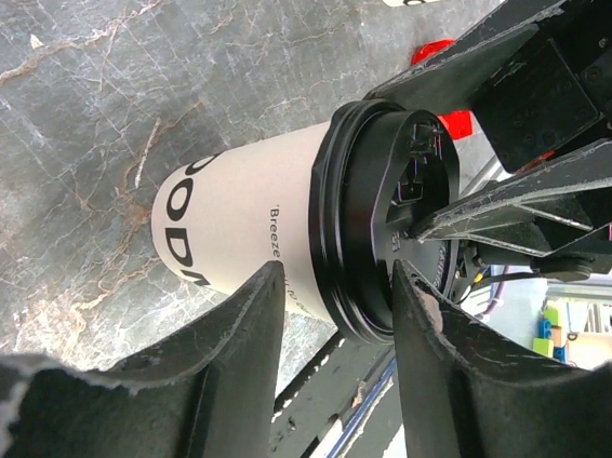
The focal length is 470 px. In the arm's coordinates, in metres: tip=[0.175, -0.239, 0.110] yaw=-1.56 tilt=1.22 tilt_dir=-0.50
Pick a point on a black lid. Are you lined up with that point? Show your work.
Black lid: pixel (386, 162)
Going straight down, the gripper lands at: (335, 271)
Error right in the image ≈ 0.000 m
Error up in the image ≈ 0.032 m
Image right, in the arm's axes = (cos(yaw), sin(yaw)) = (cos(-1.56), sin(-1.56)) = (0.011, -1.000)
Image up, in the arm's axes = (-sin(yaw), cos(yaw)) = (1.000, 0.011)
Move = error right × image right + error up × image up = 0.000 × (0.011, -1.000) + 0.032 × (1.000, 0.011) = (0.032, 0.000) m
New position = tip + move = (0.175, -0.239) + (0.032, 0.000) = (0.207, -0.239) m
Distance to move = √(0.032² + 0.000²) = 0.032 m
Lined up (within 0.02 m)? 0.032 ≥ 0.02, so no
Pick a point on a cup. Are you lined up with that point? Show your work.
Cup: pixel (309, 200)
Going straight down, the gripper lands at: (335, 271)
Error right in the image ≈ -0.012 m
Error up in the image ≈ 0.021 m
Image right, in the arm's axes = (cos(yaw), sin(yaw)) = (cos(-1.56), sin(-1.56)) = (0.011, -1.000)
Image up, in the arm's axes = (-sin(yaw), cos(yaw)) = (1.000, 0.011)
Move = error right × image right + error up × image up = -0.012 × (0.011, -1.000) + 0.021 × (1.000, 0.011) = (0.021, 0.012) m
New position = tip + move = (0.175, -0.239) + (0.021, 0.012) = (0.196, -0.227) m
Distance to move = √(0.021² + 0.012²) = 0.024 m
Lined up (within 0.02 m)? 0.024 ≥ 0.02, so no
